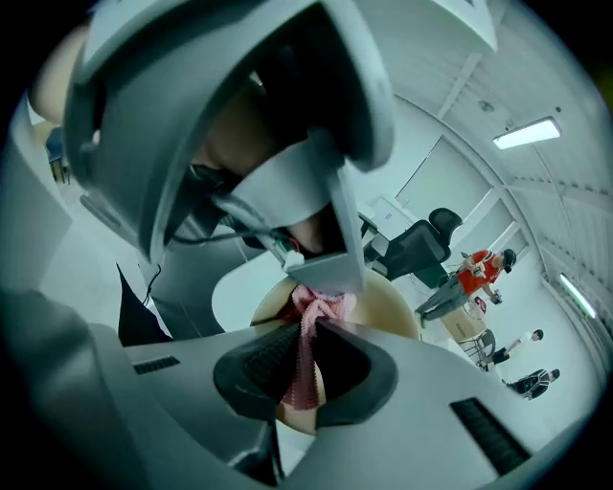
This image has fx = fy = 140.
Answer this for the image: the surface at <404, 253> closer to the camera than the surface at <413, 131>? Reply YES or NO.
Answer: YES
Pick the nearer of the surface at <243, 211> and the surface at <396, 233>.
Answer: The surface at <243, 211>
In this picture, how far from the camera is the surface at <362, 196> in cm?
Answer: 313.3 centimetres
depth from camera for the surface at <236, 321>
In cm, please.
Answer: 26.0 centimetres
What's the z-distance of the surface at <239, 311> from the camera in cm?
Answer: 27.8 centimetres
